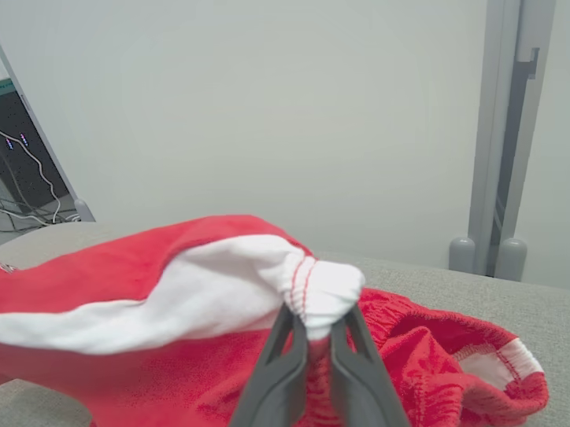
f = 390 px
- The surface at (98, 83) is how far from the camera? In centimeters, please. Roughly is fine.
- In camera coordinates, the surface at (98, 83) has a depth of 86 centimetres.
- How far from the camera would you say the surface at (485, 285) is? In centimeters, please. Roughly is fine.
- In this image, the depth of the surface at (485, 285) is roughly 32 centimetres.
- Of the surface at (12, 97) and the surface at (285, 215), which one is farther from the camera?
- Of the surface at (285, 215) and the surface at (12, 97), the one sitting further away is the surface at (12, 97).
